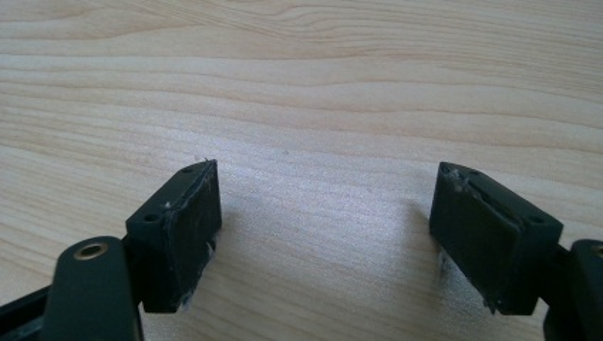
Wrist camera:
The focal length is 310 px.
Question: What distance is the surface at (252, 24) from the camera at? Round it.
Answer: about 15 centimeters

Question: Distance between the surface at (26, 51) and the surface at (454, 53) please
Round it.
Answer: about 20 centimeters

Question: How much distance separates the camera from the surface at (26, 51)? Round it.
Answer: about 14 centimeters

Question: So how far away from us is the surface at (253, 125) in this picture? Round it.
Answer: about 12 centimeters

